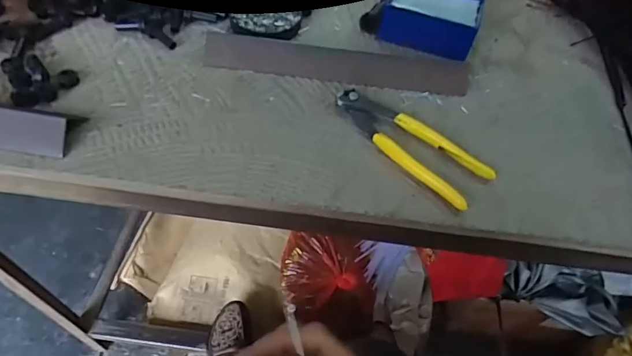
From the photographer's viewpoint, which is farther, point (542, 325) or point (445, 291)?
point (542, 325)

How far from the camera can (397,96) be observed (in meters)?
0.457

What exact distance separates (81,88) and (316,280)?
72.1cm

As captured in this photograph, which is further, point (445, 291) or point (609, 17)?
point (445, 291)

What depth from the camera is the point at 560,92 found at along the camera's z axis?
0.481 m

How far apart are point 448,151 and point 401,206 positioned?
7.8 centimetres

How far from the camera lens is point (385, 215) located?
362 millimetres

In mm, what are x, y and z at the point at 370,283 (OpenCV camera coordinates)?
(133, 257, 1032)

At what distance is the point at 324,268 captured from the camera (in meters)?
1.025

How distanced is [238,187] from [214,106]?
0.346 ft

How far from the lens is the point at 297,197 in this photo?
1.198ft

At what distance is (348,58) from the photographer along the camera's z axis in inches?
18.89

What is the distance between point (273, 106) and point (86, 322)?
0.770 m

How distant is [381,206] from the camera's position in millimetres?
366

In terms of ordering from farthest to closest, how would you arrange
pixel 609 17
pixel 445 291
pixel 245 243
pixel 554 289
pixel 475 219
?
pixel 245 243 → pixel 554 289 → pixel 445 291 → pixel 609 17 → pixel 475 219

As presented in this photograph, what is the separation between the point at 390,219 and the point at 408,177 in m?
0.048

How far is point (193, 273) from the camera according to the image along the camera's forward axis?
40.65 inches

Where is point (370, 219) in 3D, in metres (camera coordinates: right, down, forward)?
(0.047, 0.036, 0.362)

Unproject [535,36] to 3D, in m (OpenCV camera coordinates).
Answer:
(0.291, -0.188, 0.560)

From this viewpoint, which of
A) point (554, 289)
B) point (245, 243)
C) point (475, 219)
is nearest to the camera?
point (475, 219)

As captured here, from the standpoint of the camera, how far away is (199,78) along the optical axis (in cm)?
45.1

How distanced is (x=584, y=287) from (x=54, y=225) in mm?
1395

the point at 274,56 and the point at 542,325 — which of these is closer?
the point at 274,56
